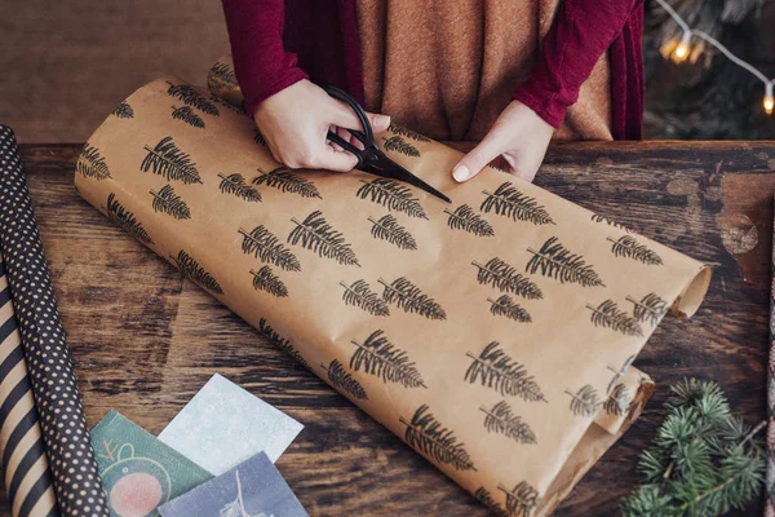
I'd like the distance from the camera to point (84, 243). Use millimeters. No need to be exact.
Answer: 1138 millimeters
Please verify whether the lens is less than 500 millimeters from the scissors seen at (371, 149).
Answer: No
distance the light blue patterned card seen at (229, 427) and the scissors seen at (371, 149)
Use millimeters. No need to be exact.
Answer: 309 millimeters
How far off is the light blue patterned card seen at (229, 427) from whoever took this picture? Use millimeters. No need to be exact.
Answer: 1024 millimeters
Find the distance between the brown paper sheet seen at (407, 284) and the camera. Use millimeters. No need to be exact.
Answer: 1007 millimeters
